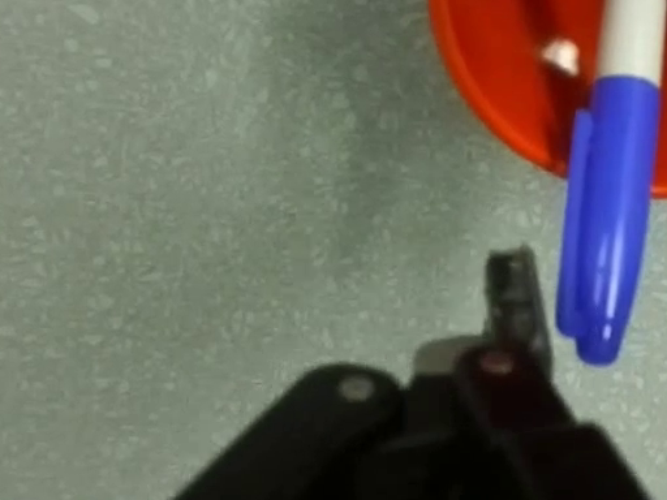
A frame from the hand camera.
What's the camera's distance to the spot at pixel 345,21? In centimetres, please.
25 centimetres
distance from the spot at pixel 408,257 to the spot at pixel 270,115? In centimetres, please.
6 centimetres
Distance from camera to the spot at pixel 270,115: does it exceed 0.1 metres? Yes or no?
yes
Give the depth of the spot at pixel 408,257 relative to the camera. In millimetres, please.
299 millimetres
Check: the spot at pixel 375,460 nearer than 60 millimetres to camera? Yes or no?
no
